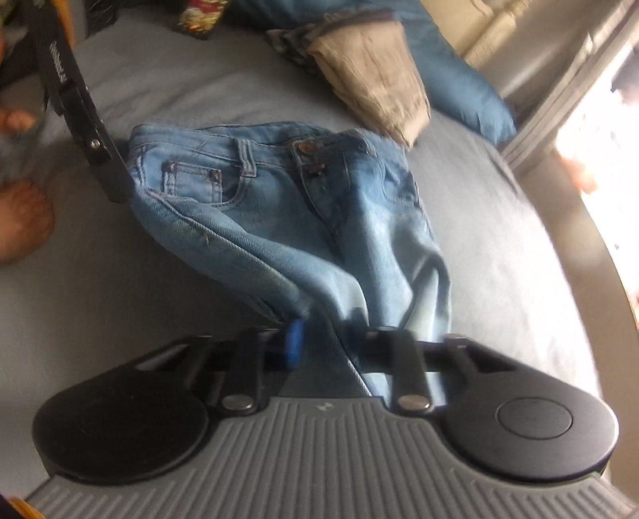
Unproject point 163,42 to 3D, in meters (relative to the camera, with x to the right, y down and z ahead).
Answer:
(-0.267, -0.339, 0.354)

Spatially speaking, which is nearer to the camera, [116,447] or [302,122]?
[116,447]

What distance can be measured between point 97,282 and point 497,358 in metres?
0.229

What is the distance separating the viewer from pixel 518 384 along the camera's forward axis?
0.054m

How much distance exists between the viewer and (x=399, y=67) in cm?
47.9

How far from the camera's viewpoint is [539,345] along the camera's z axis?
374mm

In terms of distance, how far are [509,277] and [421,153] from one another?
271 mm

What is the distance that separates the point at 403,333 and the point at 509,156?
1.552 metres

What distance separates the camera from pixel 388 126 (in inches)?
17.44

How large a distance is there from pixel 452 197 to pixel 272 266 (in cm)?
42.2

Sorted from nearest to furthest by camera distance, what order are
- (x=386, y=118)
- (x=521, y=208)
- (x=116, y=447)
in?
1. (x=116, y=447)
2. (x=386, y=118)
3. (x=521, y=208)

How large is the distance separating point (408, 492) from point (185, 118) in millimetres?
350

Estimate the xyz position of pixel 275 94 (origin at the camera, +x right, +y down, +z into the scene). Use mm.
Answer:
(-70, -219, 387)

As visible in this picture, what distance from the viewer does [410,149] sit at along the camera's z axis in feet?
1.635

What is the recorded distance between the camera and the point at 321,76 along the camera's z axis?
491 millimetres

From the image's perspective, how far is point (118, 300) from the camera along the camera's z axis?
0.167 metres

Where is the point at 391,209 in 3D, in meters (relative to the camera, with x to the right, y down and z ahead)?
(0.072, -0.038, 0.307)

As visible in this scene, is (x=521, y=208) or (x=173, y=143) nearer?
(x=173, y=143)

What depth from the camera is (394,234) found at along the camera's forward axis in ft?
0.960

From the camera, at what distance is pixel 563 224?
3.722ft

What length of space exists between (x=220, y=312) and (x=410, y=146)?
414mm

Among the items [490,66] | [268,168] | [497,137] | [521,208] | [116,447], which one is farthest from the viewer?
[490,66]
